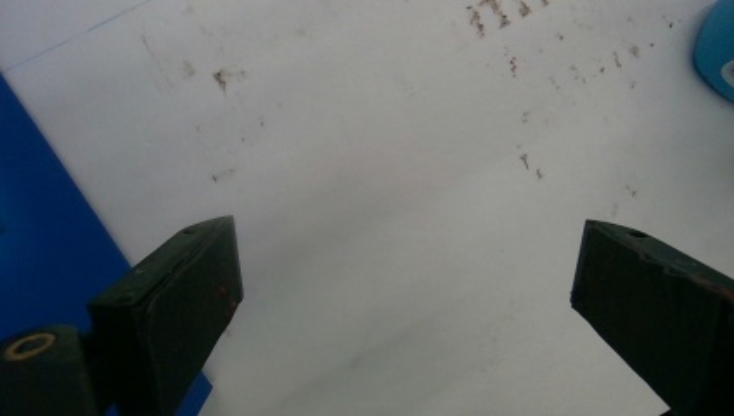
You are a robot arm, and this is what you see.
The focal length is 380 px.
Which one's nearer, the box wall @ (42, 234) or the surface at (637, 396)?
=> The box wall @ (42, 234)
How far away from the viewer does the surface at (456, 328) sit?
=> Approx. 20.3 cm
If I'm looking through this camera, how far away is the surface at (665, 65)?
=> Approx. 20.5 cm
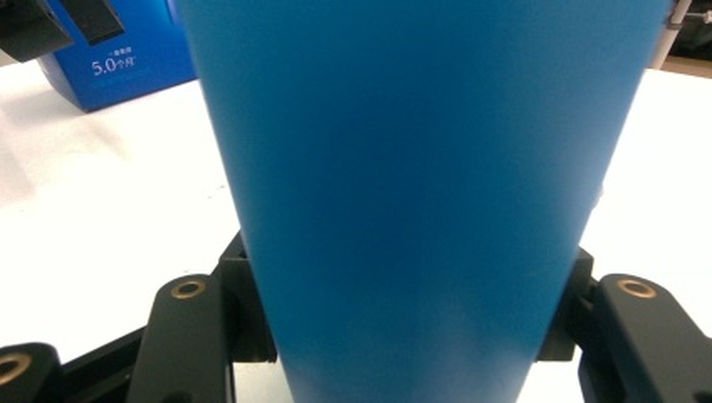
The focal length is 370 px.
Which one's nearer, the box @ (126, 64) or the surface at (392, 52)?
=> The surface at (392, 52)
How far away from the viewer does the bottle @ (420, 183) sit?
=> Approx. 4.4 cm
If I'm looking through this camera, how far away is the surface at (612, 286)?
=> Approx. 7.0 cm
